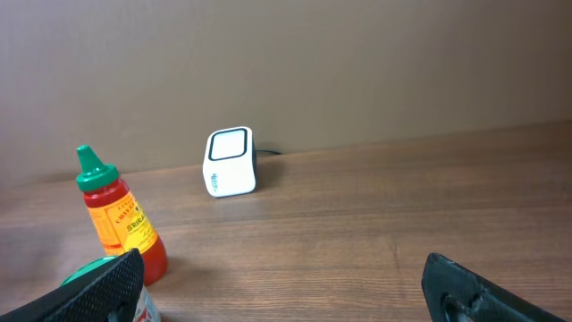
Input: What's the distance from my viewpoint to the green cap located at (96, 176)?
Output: I'd say 30.0 cm.
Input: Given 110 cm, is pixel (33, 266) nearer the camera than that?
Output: Yes.
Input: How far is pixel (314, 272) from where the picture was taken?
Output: Around 33.1 cm.
